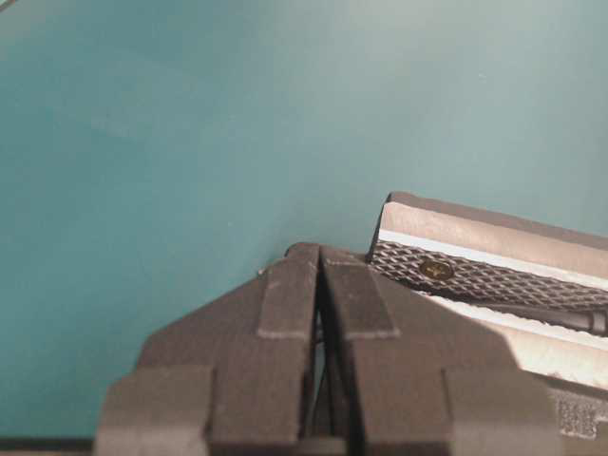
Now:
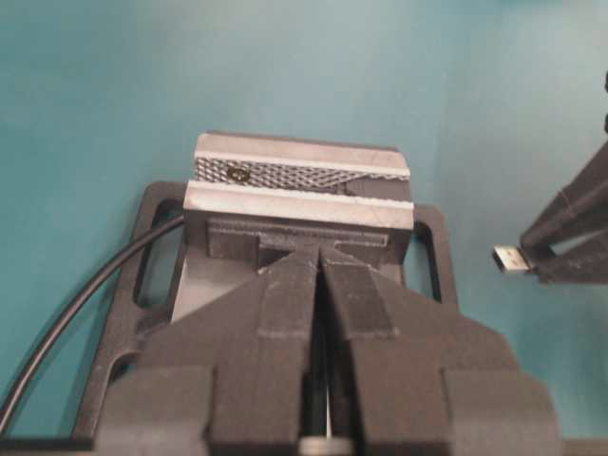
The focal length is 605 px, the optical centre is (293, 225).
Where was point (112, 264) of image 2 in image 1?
hidden
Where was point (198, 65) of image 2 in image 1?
[354, 72]
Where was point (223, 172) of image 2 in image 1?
[415, 264]
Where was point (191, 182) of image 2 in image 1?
hidden
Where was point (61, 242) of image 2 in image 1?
[164, 317]
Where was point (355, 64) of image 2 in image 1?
[559, 93]
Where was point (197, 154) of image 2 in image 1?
[382, 236]
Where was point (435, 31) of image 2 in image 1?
out of view
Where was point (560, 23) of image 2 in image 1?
out of view
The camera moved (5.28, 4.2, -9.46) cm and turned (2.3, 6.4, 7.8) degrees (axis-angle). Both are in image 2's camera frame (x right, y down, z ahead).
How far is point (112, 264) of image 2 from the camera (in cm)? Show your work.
In image 1: hidden, so can't triangulate
Depth ≈ 28.2 cm
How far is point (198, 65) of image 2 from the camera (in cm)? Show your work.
In image 1: (354, 72)
Lens distortion: small
Corrected for the turn = (354, 72) rotated by (-2.3, -6.4, -7.8) degrees = (267, 96)
Disparity in x = 267 − 198 = 69 px
Pixels from centre = 267 − 293 = -26 px
Depth = (focal length × move right − pixels from centre × move ahead) ÷ disparity = (605 × 5.28 − (-26) × (-9.46)) ÷ 69 = (3194.4 − 245.96) ÷ 69 = 2948.44 ÷ 69 = 42.7 cm
